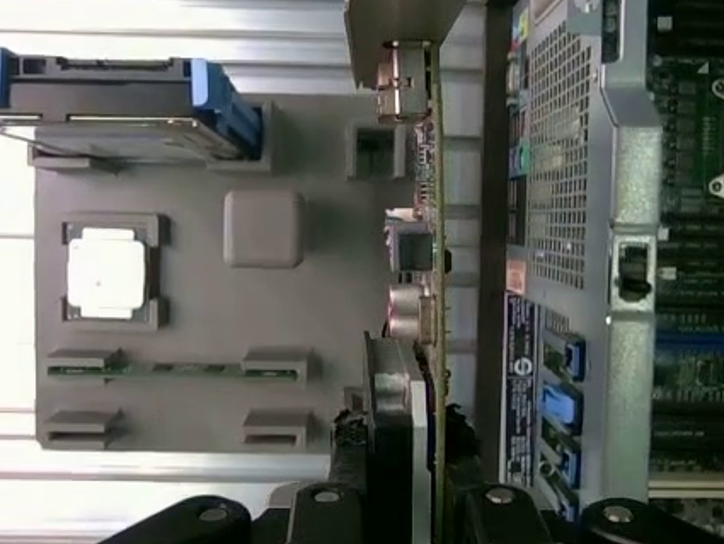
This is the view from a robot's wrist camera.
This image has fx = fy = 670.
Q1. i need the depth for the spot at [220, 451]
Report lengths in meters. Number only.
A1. 0.396

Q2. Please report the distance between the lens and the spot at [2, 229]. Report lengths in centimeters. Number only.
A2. 39.2

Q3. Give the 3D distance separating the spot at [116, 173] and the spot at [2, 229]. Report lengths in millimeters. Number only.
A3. 77

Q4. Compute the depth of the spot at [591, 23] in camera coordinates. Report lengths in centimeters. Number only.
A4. 23.4

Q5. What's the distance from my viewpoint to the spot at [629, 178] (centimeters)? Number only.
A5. 22.4

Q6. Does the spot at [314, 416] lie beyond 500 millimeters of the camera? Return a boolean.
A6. False

